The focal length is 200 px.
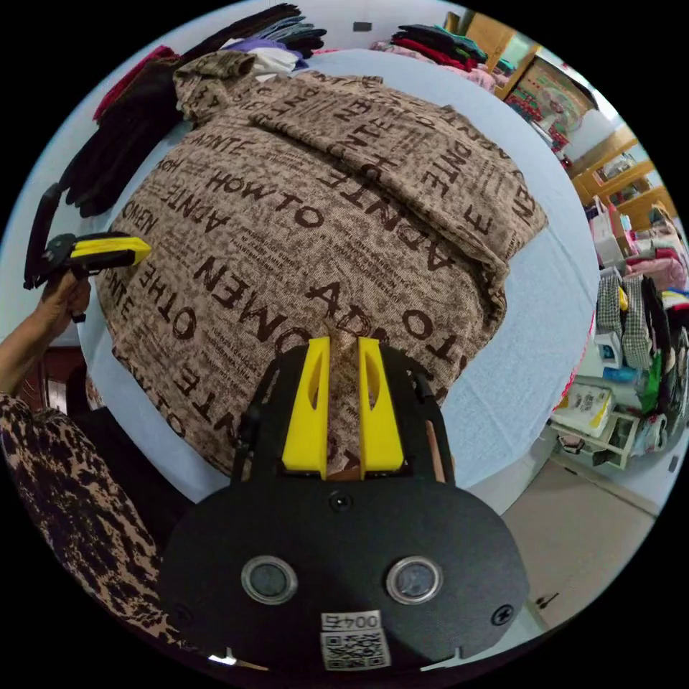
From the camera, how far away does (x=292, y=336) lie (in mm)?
176

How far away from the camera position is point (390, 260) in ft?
0.576

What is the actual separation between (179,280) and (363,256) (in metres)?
0.205

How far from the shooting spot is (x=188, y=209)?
0.170m

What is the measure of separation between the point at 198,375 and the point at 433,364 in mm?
232

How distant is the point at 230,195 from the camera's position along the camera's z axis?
0.171 metres

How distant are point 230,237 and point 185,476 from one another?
31.0 centimetres

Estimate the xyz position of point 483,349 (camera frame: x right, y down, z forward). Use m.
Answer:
(0.146, 0.000, 0.183)

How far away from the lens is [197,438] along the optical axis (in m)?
0.176

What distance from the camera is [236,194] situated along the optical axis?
17.1 centimetres

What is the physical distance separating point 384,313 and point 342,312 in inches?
1.48

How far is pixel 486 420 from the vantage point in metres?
0.186

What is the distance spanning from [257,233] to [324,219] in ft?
0.229

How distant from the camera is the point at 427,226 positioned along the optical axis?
0.176 metres

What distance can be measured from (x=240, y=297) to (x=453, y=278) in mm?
209

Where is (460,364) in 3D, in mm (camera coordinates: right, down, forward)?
(111, 16, 175)

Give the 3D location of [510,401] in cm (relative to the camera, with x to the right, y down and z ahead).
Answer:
(19.6, 6.3, 18.5)

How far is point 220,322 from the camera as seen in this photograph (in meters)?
0.175
